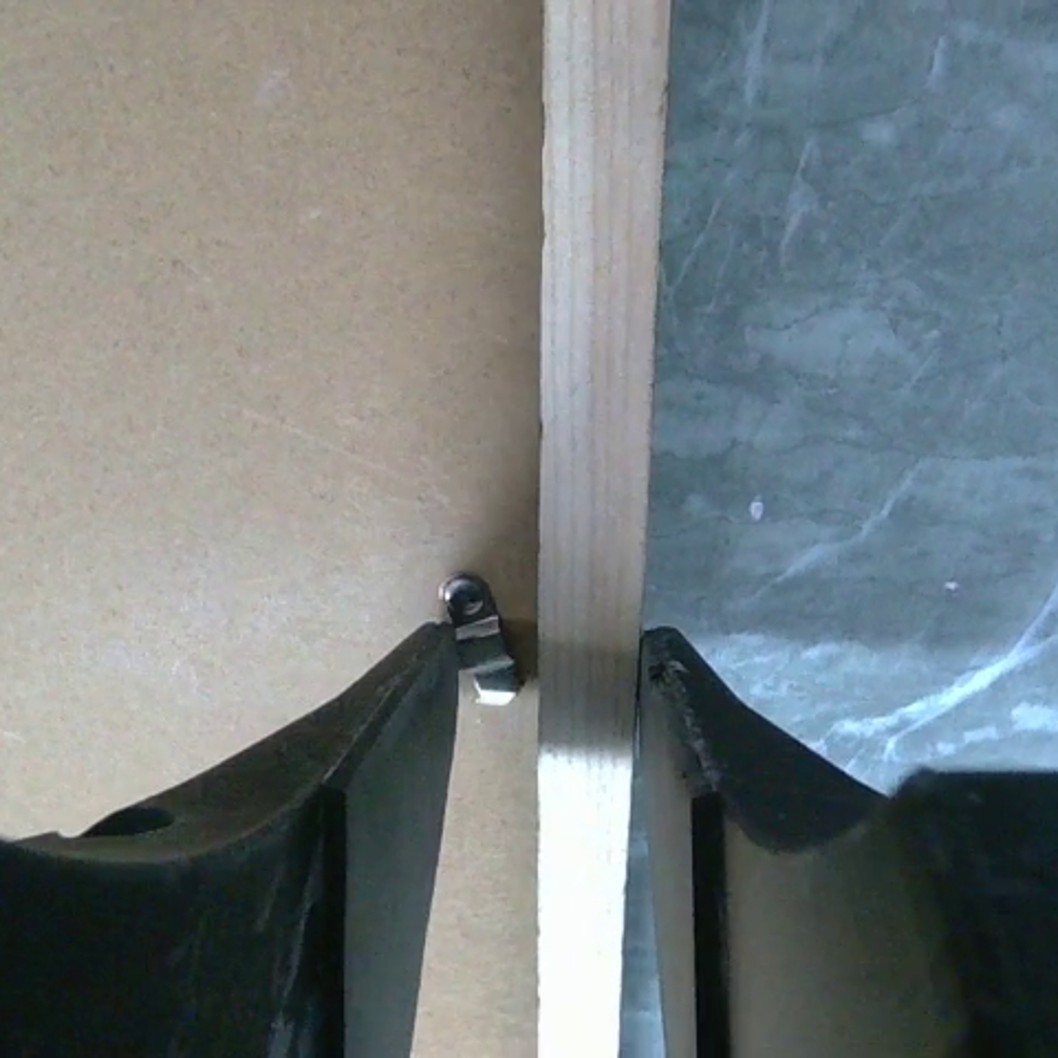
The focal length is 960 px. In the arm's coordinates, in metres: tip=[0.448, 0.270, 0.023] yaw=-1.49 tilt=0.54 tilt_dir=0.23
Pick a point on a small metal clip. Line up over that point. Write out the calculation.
Small metal clip: pixel (474, 618)
Spot straight below the gripper: (549, 644)
Offset right in the image ≈ -0.012 m
Offset up in the image ≈ 0.002 m
Image right, in the arm's axes = (cos(yaw), sin(yaw)) = (cos(-1.49), sin(-1.49)) = (0.081, -0.997)
Image up, in the arm's axes = (-sin(yaw), cos(yaw)) = (0.997, 0.081)
Move = offset right × image right + offset up × image up = -0.012 × (0.081, -0.997) + 0.002 × (0.997, 0.081) = (0.001, 0.012) m
New position = tip + move = (0.448, 0.270) + (0.001, 0.012) = (0.449, 0.282) m
Length of the move = √(0.001² + 0.012²) = 0.012 m
Lined up before moving (within 0.02 m)? 0.012 < 0.02, so yes
